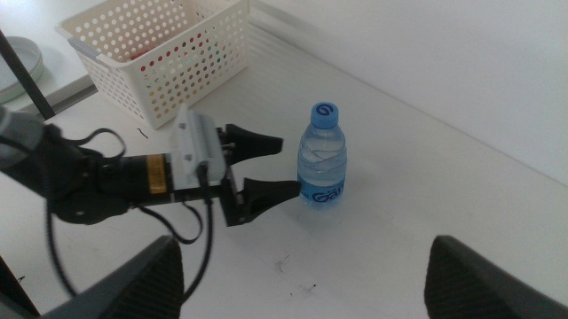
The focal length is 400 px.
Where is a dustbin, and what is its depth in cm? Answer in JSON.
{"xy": [160, 53], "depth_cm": 58.2}
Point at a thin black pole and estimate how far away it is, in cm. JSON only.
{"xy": [21, 72], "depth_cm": 62.3}
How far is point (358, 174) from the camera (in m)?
0.60
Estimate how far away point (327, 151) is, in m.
0.47
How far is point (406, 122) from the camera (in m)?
0.67
